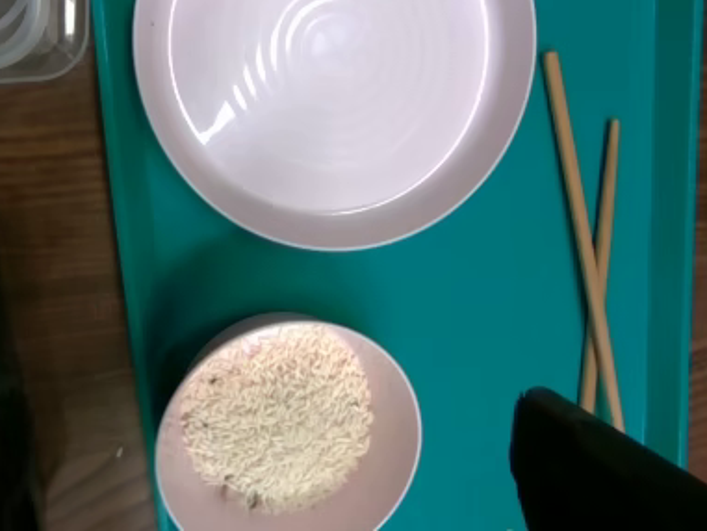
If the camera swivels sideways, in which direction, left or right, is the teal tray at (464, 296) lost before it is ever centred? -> left
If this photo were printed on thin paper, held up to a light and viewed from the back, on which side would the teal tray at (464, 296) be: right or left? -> left
